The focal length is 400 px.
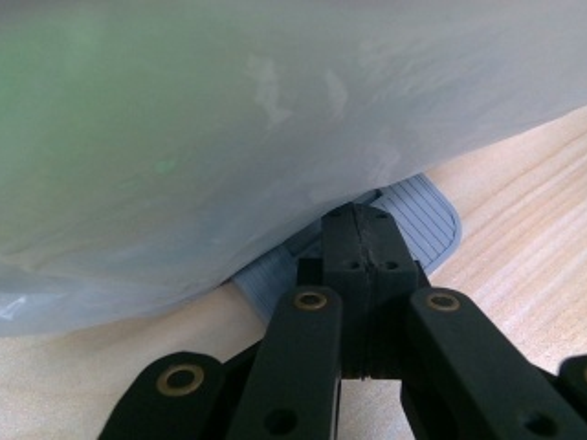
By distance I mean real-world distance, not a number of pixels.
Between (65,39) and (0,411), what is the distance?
9.3cm

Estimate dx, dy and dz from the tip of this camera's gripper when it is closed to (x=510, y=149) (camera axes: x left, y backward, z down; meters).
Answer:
(-0.072, -0.045, -0.037)

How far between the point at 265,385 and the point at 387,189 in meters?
0.08

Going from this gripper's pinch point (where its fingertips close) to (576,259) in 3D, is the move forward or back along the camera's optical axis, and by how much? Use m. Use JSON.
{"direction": "forward", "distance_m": 0.022}

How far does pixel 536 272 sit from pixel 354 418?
8.0 cm

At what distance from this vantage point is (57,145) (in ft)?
0.36

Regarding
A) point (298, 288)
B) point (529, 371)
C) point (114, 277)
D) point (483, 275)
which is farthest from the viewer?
point (483, 275)

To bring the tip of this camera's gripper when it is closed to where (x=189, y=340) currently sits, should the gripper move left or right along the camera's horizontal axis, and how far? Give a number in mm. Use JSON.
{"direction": "left", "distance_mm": 46}

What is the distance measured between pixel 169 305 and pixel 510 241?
0.374 feet

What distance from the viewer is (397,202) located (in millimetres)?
115

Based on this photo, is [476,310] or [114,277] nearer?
[476,310]

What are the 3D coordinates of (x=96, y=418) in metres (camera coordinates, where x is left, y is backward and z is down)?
(0.048, -0.100, 0.048)

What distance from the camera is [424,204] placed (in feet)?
0.38

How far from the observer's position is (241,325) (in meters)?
0.11

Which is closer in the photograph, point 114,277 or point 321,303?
point 321,303

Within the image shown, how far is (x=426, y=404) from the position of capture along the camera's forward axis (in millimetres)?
66

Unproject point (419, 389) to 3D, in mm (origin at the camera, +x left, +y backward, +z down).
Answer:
(-22, -68, 30)

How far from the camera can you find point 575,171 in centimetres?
15.5

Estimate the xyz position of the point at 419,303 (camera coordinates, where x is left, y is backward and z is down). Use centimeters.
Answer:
(-2.2, -6.9, 1.5)

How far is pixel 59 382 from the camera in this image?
0.10 meters

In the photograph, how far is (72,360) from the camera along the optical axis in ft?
0.35

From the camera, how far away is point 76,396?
10.2 cm

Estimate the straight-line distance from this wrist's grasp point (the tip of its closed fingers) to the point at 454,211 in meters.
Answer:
0.04

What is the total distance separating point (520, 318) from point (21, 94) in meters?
0.16

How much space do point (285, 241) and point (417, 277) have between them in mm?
39

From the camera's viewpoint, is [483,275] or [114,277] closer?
[114,277]

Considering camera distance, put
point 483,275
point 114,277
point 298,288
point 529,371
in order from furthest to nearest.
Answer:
1. point 483,275
2. point 114,277
3. point 298,288
4. point 529,371
